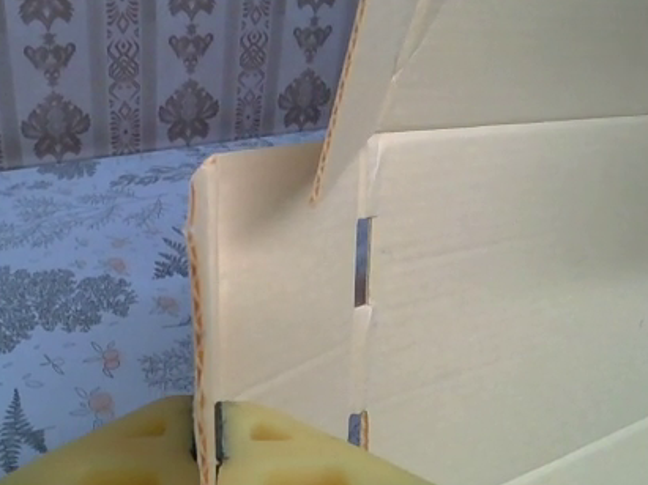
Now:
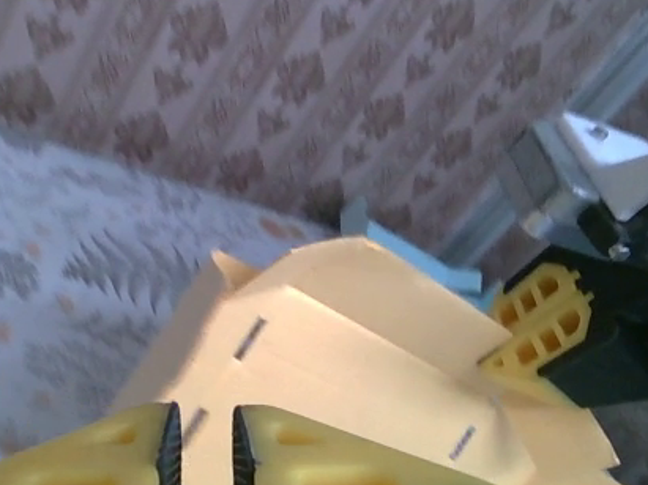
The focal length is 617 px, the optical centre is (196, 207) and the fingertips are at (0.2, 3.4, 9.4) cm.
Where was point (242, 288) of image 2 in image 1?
[308, 192]
